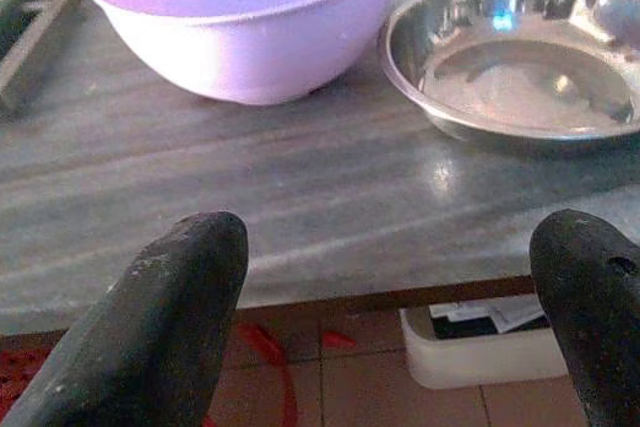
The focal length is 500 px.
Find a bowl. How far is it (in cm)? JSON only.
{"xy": [206, 25], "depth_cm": 17.8}
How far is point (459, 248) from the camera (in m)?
0.179
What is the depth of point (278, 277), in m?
0.177
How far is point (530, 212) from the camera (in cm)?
18.7
